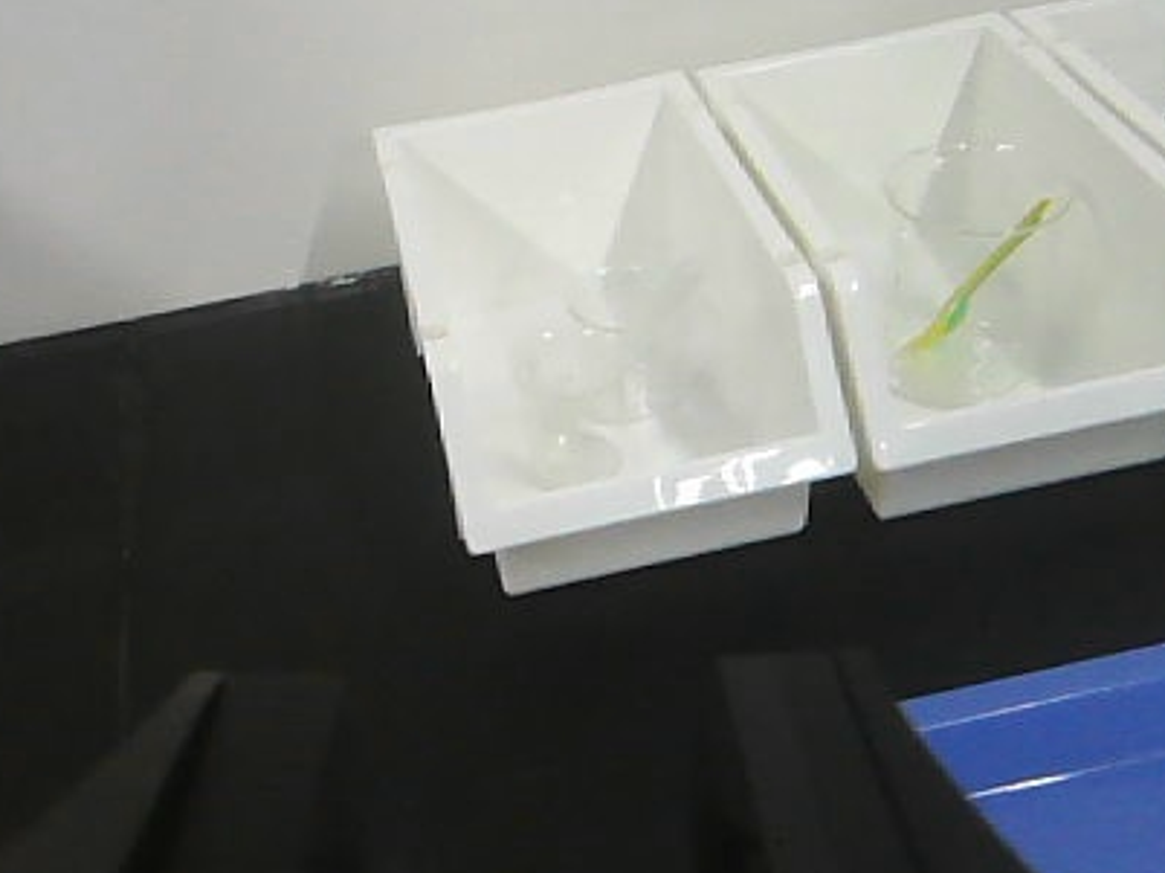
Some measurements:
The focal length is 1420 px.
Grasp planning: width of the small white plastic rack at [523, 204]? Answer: Around 151 mm.
